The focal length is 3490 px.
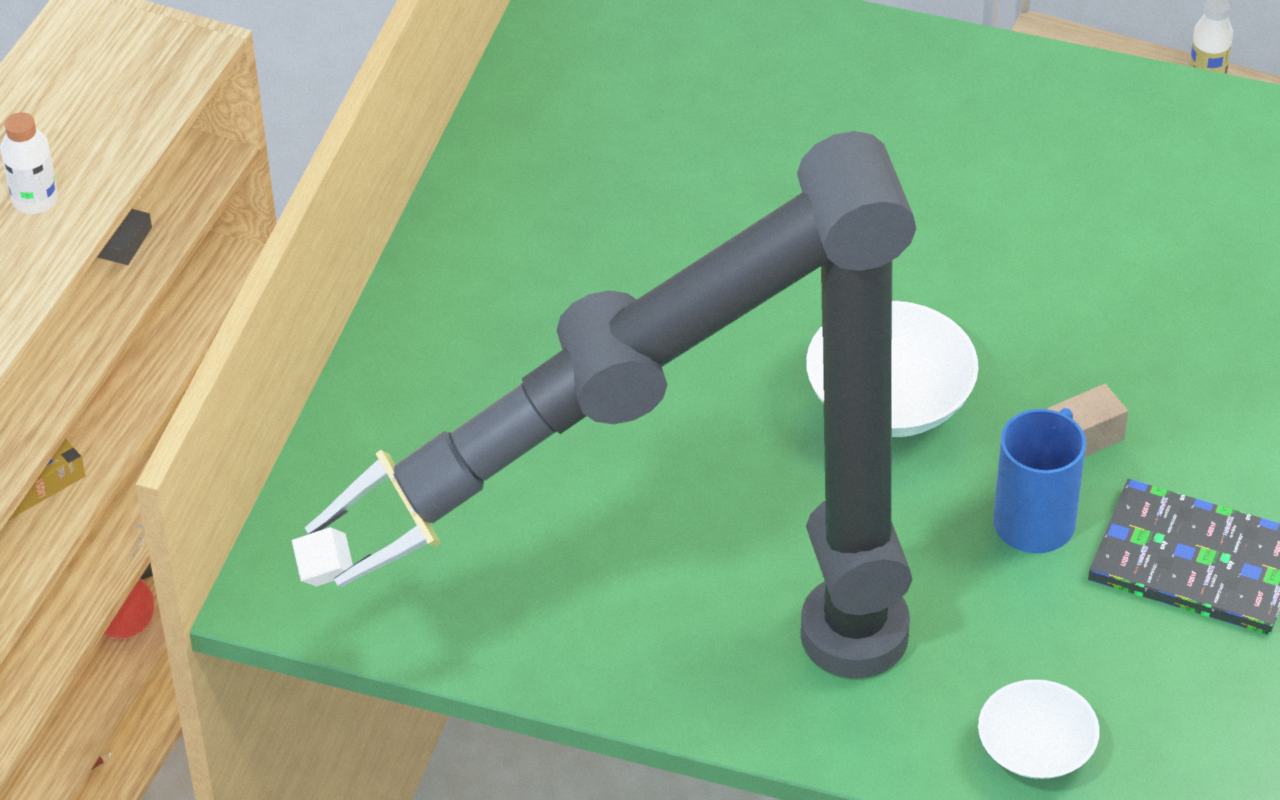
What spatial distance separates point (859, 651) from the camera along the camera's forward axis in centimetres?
309.4

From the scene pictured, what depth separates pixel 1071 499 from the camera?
3.170m

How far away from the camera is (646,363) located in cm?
280.0

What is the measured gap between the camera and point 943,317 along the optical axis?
3336 millimetres

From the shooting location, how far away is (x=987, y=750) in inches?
119.29

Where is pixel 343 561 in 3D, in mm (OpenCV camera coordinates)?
(-244, 133, 2879)

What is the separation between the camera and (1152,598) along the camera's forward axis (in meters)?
3.172

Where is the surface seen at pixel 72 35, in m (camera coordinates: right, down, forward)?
(-0.608, -0.390, 3.740)

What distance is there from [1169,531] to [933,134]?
0.571 meters

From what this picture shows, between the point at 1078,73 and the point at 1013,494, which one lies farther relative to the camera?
the point at 1078,73

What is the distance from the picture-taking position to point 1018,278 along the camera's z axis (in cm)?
344.2

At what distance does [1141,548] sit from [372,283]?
80.7cm

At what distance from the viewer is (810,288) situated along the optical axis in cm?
343.6

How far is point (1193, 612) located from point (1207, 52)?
1.360 m

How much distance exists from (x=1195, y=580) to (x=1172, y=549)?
40mm

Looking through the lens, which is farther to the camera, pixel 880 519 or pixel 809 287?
pixel 809 287

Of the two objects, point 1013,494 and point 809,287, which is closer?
point 1013,494
